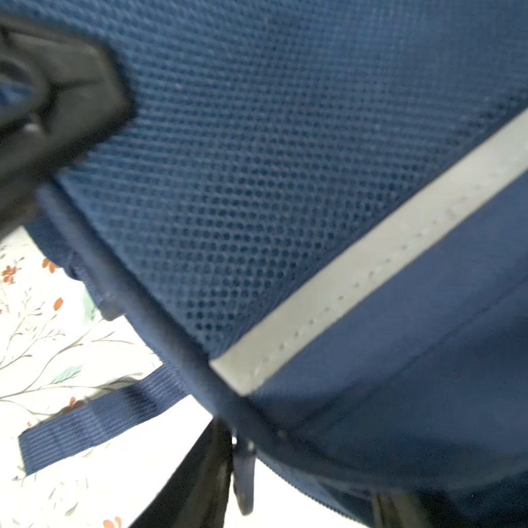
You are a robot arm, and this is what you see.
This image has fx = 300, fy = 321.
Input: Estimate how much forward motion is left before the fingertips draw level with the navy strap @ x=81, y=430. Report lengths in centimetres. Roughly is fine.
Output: approximately 6 cm
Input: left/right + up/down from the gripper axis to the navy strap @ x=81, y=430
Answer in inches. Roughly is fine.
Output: left 5 in / down 4 in
